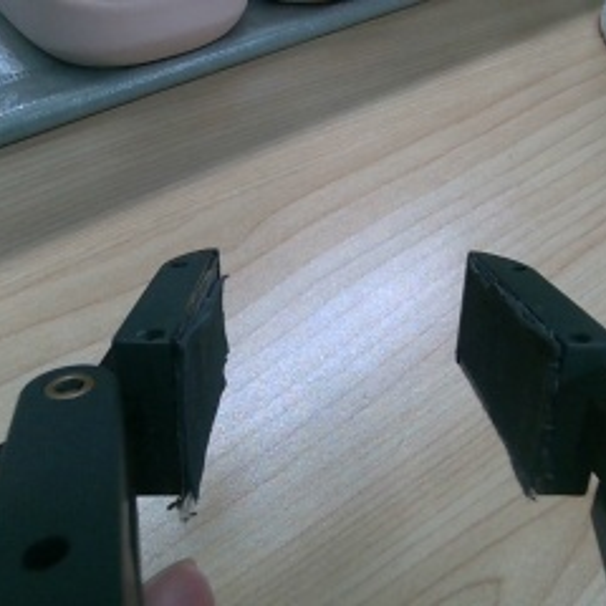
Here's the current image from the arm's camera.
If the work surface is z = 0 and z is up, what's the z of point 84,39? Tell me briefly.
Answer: Its height is 2.2 cm.
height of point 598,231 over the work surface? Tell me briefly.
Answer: Its height is 0.0 cm.
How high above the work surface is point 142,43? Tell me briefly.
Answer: It's 2.1 cm up.
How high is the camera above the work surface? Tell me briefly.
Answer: It's 14.9 cm up.
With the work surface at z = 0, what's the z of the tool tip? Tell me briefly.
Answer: The drop is 6.0 cm.
